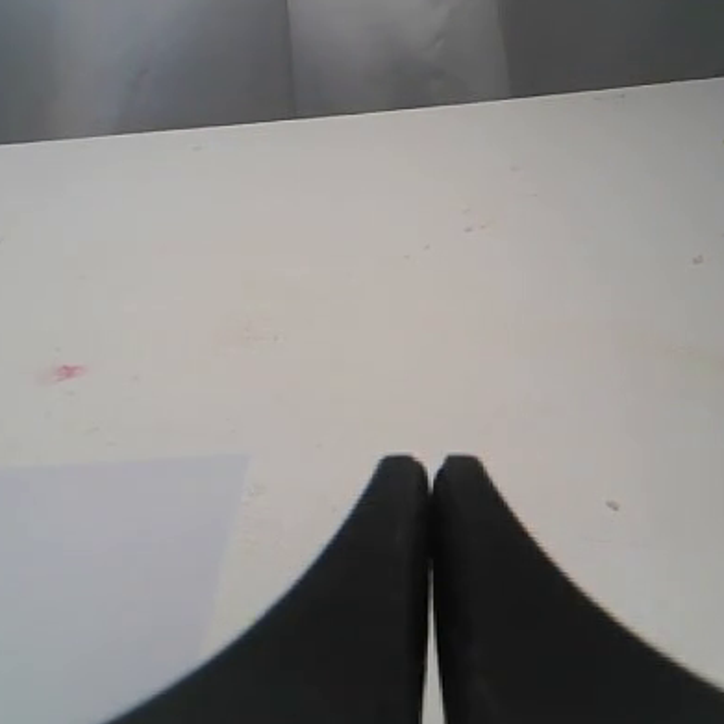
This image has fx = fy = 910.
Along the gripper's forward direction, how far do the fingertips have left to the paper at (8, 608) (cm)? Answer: 17.3 cm.
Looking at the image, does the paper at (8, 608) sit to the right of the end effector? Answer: No.
